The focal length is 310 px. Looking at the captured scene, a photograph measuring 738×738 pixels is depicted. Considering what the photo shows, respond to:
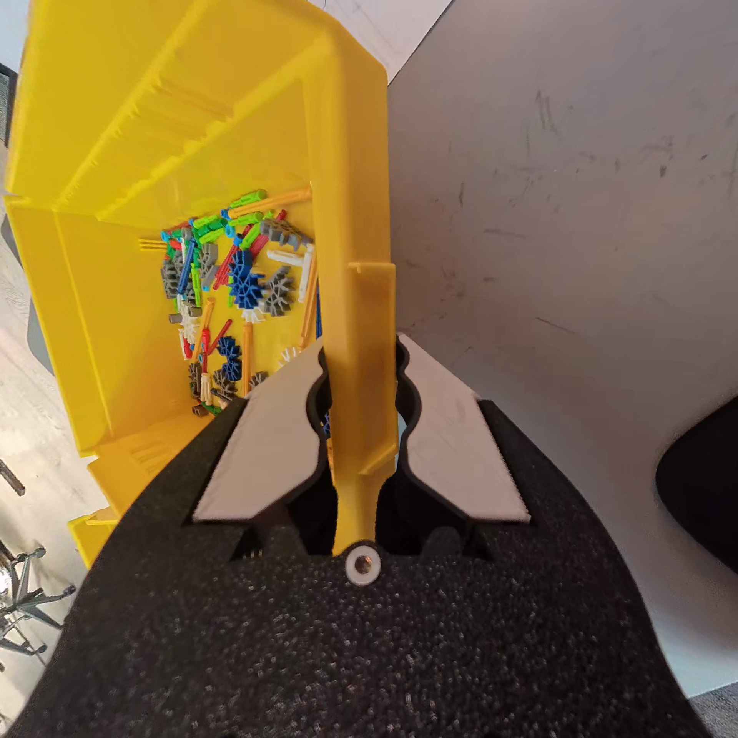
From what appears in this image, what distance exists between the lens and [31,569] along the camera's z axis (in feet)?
8.25

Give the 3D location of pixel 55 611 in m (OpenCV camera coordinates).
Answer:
(-2.516, 1.943, 2.482)

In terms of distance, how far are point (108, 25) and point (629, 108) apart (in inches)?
9.00

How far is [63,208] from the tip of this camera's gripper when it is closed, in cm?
26.4

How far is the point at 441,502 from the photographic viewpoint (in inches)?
2.61

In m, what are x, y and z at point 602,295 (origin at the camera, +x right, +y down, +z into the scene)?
(0.141, -0.045, 0.187)

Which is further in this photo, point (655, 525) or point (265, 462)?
point (655, 525)

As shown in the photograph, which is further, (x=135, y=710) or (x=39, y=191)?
(x=39, y=191)

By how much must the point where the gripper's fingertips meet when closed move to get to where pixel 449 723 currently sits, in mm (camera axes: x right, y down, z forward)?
(10, 57, -115)

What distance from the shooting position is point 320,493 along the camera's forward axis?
71 mm

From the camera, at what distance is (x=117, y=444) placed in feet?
0.93

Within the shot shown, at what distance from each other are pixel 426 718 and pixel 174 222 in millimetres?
327

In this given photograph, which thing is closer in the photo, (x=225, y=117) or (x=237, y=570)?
(x=237, y=570)

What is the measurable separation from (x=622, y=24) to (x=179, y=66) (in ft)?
0.70

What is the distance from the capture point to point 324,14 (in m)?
0.08

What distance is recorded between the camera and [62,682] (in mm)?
41

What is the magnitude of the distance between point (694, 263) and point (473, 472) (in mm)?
198

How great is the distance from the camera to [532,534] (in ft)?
0.20

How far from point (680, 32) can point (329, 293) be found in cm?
22.2

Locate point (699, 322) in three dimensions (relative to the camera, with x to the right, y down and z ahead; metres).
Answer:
(0.185, -0.026, 0.174)

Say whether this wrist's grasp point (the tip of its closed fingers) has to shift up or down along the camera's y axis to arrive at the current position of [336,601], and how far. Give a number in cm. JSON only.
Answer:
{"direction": "down", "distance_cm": 5.0}

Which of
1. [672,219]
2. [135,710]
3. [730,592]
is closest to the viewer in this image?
[135,710]

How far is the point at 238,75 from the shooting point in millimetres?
98

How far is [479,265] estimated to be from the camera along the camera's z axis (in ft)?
0.68

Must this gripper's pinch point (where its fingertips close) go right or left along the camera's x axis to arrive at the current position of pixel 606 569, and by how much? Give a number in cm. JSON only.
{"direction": "right", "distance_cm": 4.3}

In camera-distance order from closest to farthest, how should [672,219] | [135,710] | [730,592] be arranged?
[135,710]
[672,219]
[730,592]

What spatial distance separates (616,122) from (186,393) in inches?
15.78
